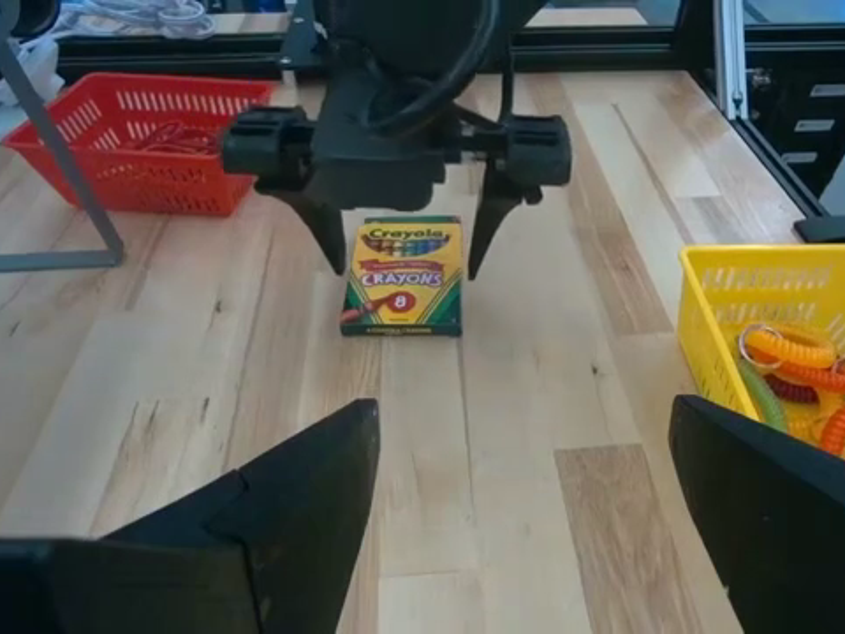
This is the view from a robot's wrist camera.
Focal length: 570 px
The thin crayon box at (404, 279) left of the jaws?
Yep.
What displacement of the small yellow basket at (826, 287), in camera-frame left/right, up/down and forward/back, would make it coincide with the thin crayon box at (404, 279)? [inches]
Left: 9.8 inches; up: 0.3 inches; forward: 1.4 inches.
